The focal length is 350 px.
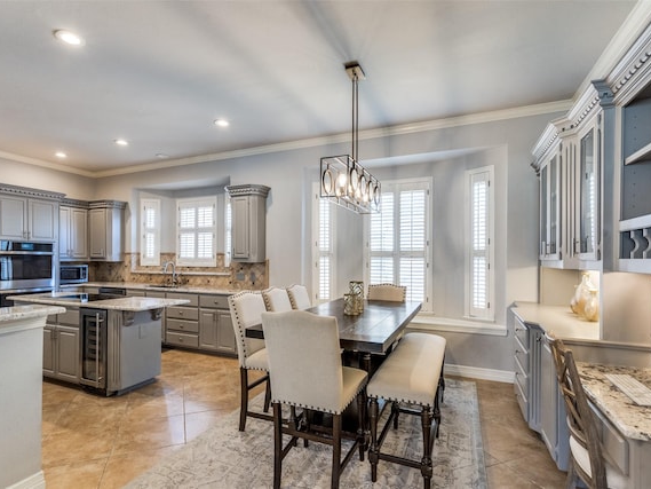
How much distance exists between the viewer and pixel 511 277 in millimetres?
3788

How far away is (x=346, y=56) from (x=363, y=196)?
1.13 meters

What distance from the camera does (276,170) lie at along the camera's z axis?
5073 mm

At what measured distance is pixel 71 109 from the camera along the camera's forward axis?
372cm

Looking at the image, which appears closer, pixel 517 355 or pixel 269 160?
pixel 517 355

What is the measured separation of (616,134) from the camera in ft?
6.87

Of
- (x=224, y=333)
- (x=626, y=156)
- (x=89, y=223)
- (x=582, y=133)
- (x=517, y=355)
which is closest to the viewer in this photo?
(x=626, y=156)

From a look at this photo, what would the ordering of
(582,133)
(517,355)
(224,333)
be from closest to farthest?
1. (582,133)
2. (517,355)
3. (224,333)

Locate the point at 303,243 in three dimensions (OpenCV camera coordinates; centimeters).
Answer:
(-31, -2, 494)

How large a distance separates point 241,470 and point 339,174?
86.6 inches

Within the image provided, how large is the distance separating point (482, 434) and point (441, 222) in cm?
246

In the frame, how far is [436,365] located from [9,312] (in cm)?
268

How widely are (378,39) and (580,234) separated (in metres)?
2.00

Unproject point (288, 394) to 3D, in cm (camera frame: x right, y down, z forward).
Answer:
(-23, 93, 215)

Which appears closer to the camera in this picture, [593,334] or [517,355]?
[593,334]

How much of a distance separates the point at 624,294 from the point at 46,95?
502 cm

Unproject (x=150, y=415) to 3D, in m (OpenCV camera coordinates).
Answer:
(-1.57, 1.53, 3.09)

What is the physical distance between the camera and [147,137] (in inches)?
185

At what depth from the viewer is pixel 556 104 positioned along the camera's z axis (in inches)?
143

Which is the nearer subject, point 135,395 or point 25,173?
point 135,395

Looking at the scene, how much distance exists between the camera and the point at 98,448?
2538mm

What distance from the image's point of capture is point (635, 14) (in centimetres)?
231

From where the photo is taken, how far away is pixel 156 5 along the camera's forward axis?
2167mm
